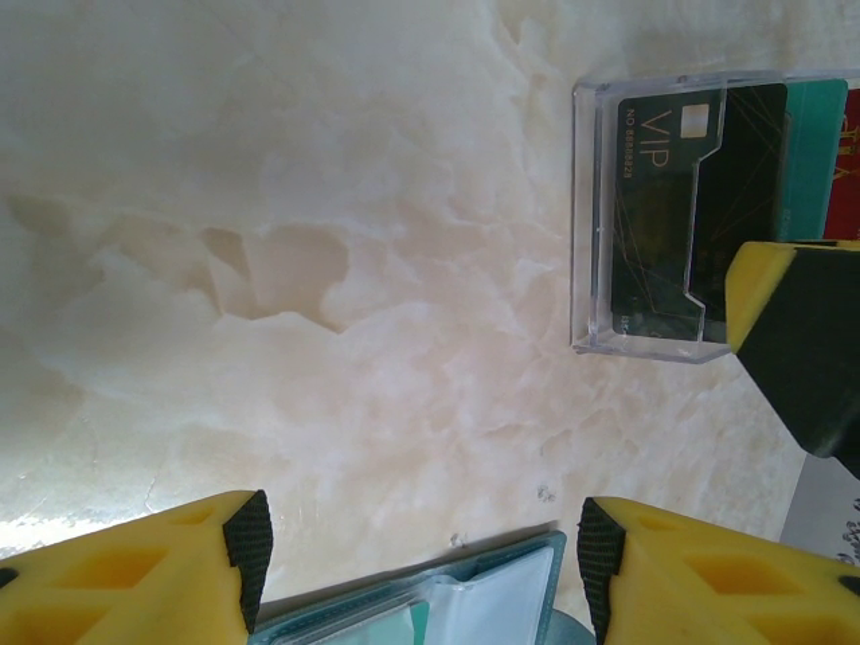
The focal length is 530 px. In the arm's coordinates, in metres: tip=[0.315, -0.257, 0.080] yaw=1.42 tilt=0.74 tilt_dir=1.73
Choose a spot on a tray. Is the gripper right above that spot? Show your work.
Tray: at (591, 217)
Where the gripper would land: (263, 408)
Error right in the picture ≈ 0.142 m
Error up in the picture ≈ 0.048 m
Picture right, in the arm's axes = (cos(yaw), sin(yaw)) = (cos(1.42), sin(1.42)) = (0.150, 0.989)
Picture up, in the arm's axes = (-sin(yaw), cos(yaw)) = (-0.989, 0.150)
Move = error right × picture right + error up × picture up = 0.142 × (0.150, 0.989) + 0.048 × (-0.989, 0.150) = (-0.026, 0.148) m
Target = tip + move = (0.315, -0.257) + (-0.026, 0.148) = (0.289, -0.109) m
Distance to move = √((-0.026)² + 0.148²) = 0.150 m
Lined up (within 0.02 m)? 0.150 ≥ 0.02, so no
